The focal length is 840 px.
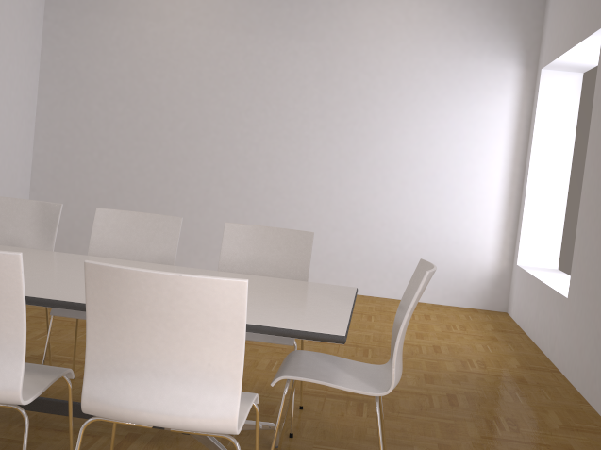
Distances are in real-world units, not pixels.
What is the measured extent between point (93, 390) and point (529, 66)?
22.9 ft

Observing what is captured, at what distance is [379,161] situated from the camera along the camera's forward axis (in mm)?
8648

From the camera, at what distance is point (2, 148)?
8281mm

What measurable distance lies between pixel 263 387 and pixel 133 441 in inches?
48.0

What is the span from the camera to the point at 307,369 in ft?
10.6

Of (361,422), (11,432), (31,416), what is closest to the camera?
(11,432)

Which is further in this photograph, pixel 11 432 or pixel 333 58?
pixel 333 58

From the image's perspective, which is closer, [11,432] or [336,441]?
[11,432]

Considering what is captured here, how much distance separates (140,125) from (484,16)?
12.2ft

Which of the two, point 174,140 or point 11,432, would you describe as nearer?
point 11,432

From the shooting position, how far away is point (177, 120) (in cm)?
883

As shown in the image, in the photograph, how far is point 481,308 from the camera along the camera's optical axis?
28.3 ft

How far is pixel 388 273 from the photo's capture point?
8.70 meters

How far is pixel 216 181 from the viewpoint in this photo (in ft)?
29.0

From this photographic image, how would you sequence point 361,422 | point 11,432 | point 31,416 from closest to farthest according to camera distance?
point 11,432
point 31,416
point 361,422

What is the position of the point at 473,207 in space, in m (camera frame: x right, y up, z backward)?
(1.76, 0.18, -8.58)

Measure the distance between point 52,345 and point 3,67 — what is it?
398 centimetres

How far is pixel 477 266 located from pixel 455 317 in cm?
89

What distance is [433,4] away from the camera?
8.50m

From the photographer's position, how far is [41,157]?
900cm

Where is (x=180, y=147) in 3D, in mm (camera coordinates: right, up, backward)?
(-1268, 818, -8841)

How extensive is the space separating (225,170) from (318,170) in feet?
3.24

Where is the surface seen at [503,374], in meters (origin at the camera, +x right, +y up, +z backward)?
(1.38, -1.02, -5.72)
